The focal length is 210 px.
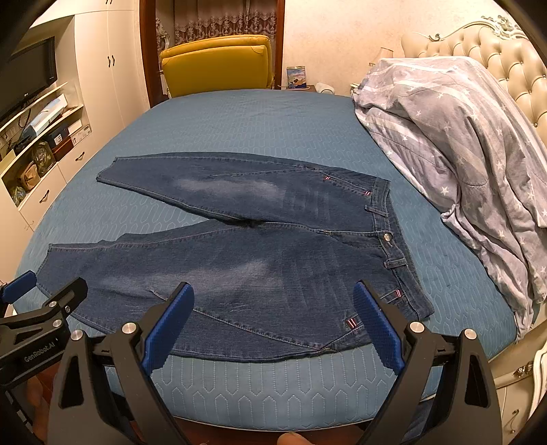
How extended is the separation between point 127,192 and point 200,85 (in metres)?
1.31

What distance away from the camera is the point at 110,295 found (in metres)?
0.30

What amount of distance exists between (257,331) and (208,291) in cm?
10.5

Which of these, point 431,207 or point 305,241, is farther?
point 431,207

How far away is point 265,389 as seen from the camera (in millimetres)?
236

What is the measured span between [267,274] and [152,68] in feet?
9.39

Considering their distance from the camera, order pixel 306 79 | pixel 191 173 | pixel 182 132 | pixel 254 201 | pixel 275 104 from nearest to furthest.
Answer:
pixel 254 201
pixel 191 173
pixel 182 132
pixel 275 104
pixel 306 79

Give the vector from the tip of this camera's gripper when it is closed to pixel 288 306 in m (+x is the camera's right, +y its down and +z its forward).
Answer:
(0.021, 0.088, 0.190)

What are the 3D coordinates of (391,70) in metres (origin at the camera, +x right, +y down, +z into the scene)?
(0.577, -0.776, 0.700)

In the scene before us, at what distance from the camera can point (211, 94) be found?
4.262ft

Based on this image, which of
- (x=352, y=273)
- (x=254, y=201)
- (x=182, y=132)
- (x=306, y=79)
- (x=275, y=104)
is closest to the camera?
(x=352, y=273)

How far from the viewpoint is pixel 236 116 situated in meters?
0.90

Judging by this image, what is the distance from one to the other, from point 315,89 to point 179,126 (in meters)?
1.58

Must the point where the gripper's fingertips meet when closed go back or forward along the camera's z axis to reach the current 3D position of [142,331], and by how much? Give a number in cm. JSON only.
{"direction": "back", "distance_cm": 6.1}

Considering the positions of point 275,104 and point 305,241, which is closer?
point 305,241

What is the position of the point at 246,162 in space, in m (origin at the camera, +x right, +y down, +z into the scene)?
(-0.081, -0.188, 0.586)

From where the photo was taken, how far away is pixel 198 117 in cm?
91.4

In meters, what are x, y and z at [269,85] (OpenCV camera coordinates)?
(-0.041, -1.219, 1.515)

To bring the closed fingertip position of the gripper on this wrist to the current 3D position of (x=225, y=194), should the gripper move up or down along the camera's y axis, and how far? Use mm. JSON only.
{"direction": "up", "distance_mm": 114}

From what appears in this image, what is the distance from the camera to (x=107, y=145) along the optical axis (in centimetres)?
78.0

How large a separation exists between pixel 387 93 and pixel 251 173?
76.1cm

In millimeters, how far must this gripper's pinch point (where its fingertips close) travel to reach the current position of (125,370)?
99

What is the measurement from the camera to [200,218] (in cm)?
44.6

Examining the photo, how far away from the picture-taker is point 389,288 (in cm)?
32.9

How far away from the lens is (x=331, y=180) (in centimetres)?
52.9

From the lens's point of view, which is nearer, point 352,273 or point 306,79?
point 352,273

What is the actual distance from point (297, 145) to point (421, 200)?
0.45 m
